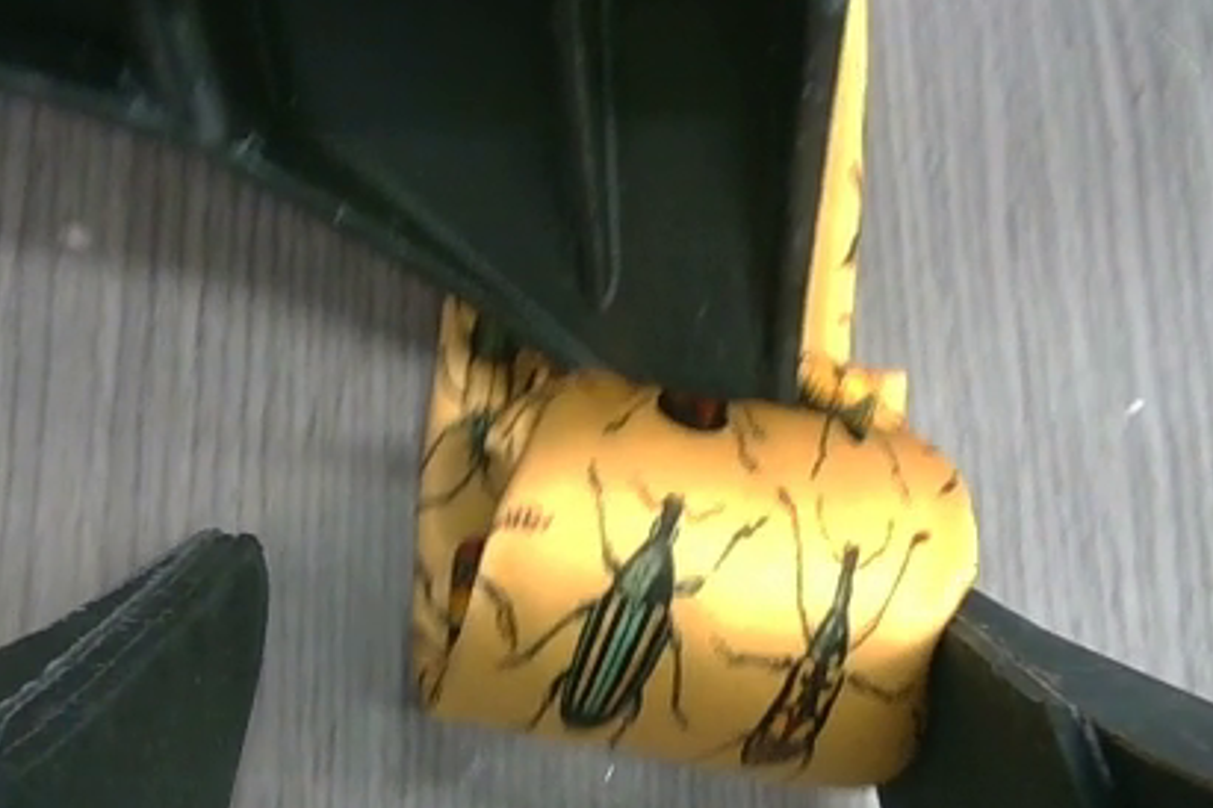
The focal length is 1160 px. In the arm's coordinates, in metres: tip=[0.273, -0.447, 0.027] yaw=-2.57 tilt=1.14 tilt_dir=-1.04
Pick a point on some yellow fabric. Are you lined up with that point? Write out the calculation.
Yellow fabric: pixel (659, 576)
Where the gripper would land if lowered straight down: (555, 569)
Offset right in the image ≈ 0.008 m
Offset up in the image ≈ -0.005 m
Image right, in the arm's axes = (cos(yaw), sin(yaw)) = (cos(-2.57), sin(-2.57)) = (-0.841, -0.541)
Image up, in the arm's axes = (-sin(yaw), cos(yaw)) = (0.541, -0.841)
Move = offset right × image right + offset up × image up = 0.008 × (-0.841, -0.541) + (-0.005) × (0.541, -0.841) = (-0.009, 0.000) m
Goal = tip + move = (0.273, -0.447) + (-0.009, 0.000) = (0.264, -0.447) m
Length of the move = √((-0.009)² + 0.000²) = 0.009 m
Lined up (within 0.02 m)? 0.009 < 0.02, so yes
